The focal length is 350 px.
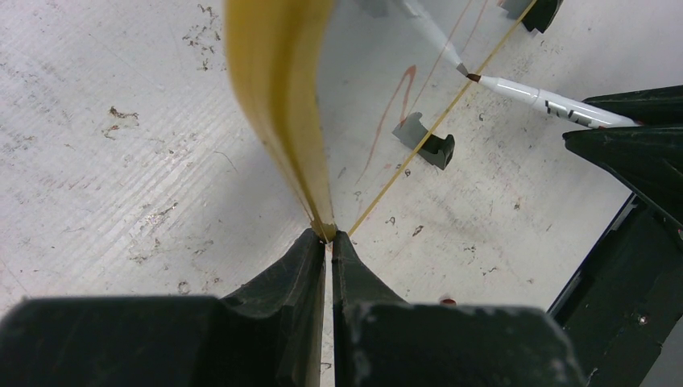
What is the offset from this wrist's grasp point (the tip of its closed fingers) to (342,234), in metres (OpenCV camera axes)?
(0.006, -0.003, -0.014)

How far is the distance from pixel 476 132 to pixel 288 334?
252 millimetres

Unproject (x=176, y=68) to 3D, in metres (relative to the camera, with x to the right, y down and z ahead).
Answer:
(-0.095, -0.075, 0.203)

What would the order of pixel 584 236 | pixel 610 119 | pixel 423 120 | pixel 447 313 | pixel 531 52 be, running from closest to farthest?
pixel 447 313 → pixel 610 119 → pixel 423 120 → pixel 531 52 → pixel 584 236

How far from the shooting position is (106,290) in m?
0.20

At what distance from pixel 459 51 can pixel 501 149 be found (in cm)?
8.4

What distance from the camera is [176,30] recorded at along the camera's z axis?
20.1 centimetres

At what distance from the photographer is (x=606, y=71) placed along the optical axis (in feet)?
1.01

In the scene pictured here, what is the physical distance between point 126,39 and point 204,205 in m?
0.10

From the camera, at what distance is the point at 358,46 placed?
241 millimetres

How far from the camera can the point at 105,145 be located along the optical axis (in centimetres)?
19.5

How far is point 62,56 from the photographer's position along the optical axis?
0.607 feet

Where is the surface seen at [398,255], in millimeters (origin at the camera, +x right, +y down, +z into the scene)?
(44, 43, 261)

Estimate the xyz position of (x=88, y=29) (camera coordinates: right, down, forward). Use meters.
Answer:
(-0.137, -0.092, 0.188)

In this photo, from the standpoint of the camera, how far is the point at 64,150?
0.621 feet

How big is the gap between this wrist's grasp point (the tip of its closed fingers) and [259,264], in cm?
9.6

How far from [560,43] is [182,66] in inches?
11.65

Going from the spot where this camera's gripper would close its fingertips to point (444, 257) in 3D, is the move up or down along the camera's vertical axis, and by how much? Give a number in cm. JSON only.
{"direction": "down", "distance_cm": 3.0}

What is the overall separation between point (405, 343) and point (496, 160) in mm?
280

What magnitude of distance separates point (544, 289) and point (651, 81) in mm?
224

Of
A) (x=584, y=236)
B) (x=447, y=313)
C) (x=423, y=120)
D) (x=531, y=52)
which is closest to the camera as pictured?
(x=447, y=313)

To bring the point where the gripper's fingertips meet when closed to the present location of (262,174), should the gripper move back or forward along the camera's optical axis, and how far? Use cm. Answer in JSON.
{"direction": "forward", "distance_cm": 7.4}

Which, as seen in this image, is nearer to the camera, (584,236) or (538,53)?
(538,53)

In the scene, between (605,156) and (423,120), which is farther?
(423,120)

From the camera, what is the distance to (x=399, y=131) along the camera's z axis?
25.5 centimetres

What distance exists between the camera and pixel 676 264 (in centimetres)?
36.0

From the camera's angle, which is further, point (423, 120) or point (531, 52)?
point (531, 52)
